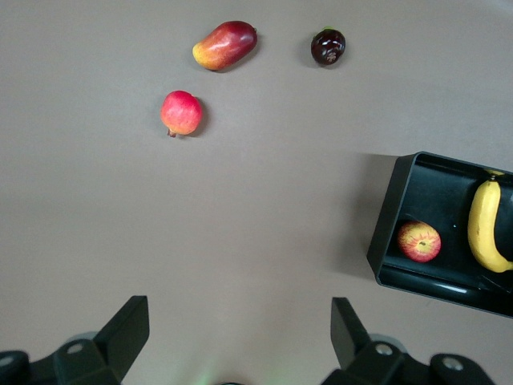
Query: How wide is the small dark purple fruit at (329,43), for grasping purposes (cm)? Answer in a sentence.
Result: A gripper closing on the small dark purple fruit at (329,43) needs an opening of about 6.1 centimeters.
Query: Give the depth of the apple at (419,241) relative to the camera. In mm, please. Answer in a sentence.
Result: The z-distance from the camera to the apple at (419,241) is 568 millimeters.
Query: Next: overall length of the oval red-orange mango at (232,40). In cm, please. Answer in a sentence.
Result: The longest measurement of the oval red-orange mango at (232,40) is around 11.2 centimeters.
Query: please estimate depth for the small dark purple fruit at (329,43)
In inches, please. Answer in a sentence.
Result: In this image, the depth of the small dark purple fruit at (329,43) is roughly 21.2 inches.
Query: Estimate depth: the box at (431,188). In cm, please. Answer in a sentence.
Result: The depth of the box at (431,188) is 61.5 centimeters.
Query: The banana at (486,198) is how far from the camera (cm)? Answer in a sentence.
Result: The banana at (486,198) sits 57.5 centimeters from the camera.
